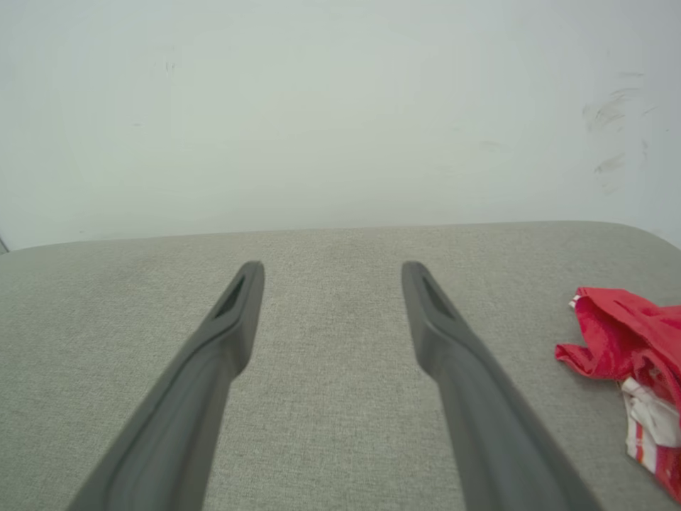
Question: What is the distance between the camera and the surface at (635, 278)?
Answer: ~14.1 inches

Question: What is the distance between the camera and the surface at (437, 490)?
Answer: ~8.2 inches

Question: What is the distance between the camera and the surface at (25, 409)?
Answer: ~10.9 inches

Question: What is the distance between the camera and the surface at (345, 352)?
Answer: ~11.7 inches

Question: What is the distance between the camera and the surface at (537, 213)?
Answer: ~25.8 inches

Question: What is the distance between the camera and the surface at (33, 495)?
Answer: ~8.8 inches

